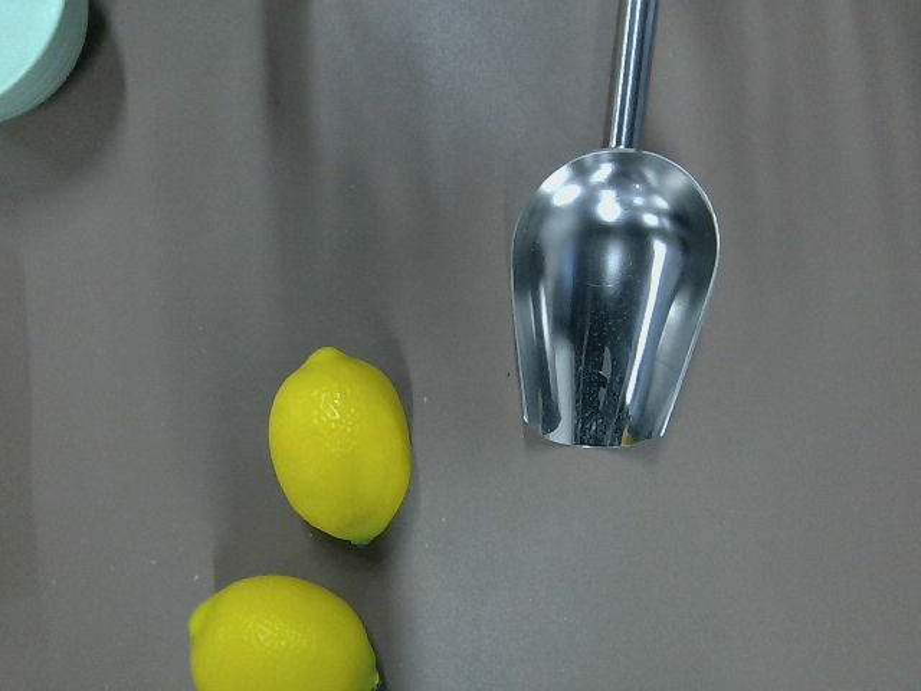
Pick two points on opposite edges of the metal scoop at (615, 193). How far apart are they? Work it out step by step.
Physical size ≈ 18.8 cm
Edge pixels: (615, 53), (615, 445)
Size in the image = 445 − 53 = 392 px
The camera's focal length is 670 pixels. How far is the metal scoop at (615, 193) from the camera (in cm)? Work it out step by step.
Depth = focal length × physical size ÷ size in the image = 670 × 18.8 ÷ 392 = 32.1 cm
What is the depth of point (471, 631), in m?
0.348
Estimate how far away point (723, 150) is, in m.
0.350
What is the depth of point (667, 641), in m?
0.345
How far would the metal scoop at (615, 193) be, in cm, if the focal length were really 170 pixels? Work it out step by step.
Depth = focal length × physical size ÷ size in the image = 170 × 18.8 ÷ 392 = 8.2 cm
